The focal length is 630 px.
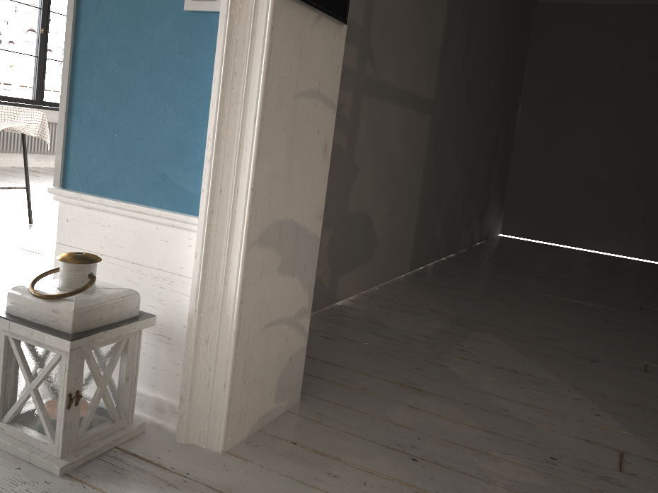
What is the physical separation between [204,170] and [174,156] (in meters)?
0.16

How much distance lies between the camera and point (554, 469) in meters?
1.81

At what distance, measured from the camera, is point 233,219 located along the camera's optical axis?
5.16ft

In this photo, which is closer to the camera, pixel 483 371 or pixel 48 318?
pixel 48 318

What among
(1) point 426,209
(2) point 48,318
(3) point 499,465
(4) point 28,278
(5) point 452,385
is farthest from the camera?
(1) point 426,209

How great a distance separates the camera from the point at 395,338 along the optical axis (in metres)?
2.82

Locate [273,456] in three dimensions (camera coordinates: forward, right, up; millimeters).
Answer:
(1683, -146, -551)

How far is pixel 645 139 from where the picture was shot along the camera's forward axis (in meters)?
6.47

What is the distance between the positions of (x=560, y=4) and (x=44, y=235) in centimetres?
572

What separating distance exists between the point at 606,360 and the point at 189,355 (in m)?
2.08

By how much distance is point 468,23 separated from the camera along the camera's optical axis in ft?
14.9

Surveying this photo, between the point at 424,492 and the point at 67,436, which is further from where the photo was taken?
the point at 424,492

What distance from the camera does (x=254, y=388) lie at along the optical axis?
1.75 m

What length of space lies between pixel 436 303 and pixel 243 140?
2247mm

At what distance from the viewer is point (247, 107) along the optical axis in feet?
5.00

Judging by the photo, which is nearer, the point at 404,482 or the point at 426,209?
the point at 404,482

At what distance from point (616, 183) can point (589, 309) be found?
10.7 feet

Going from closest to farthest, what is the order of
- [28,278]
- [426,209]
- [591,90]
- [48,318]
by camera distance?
[48,318]
[28,278]
[426,209]
[591,90]

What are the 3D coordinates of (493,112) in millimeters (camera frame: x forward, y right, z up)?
(5783, 1537, 1249)

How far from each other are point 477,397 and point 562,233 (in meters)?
5.14

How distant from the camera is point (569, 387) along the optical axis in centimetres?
248

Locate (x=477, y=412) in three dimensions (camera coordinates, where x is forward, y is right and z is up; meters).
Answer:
(2.13, 0.50, -0.55)

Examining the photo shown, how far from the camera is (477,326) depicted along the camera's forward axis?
3.19m
